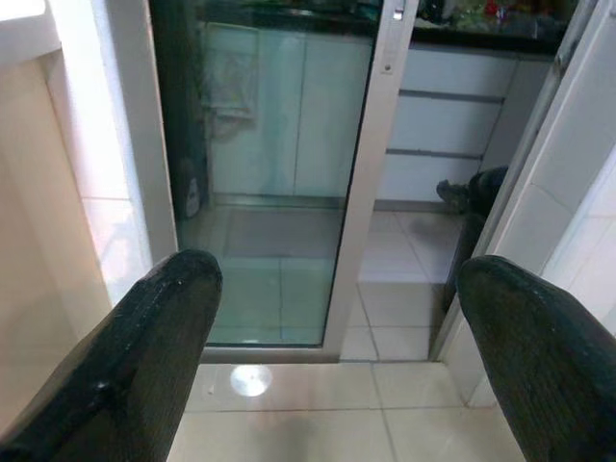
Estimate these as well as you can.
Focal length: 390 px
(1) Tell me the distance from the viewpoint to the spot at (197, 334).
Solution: 82 mm
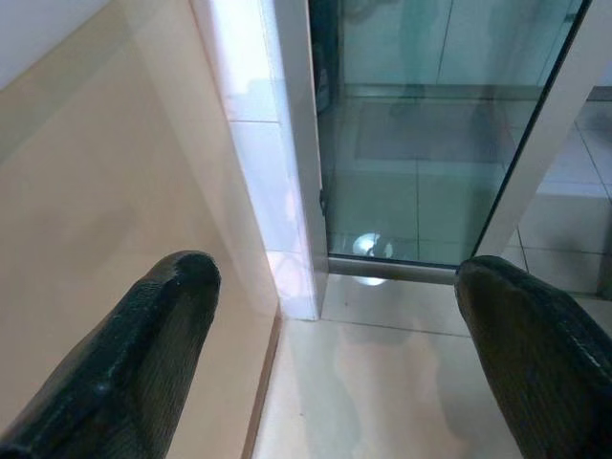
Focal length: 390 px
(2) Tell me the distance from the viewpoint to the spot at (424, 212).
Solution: 891 mm
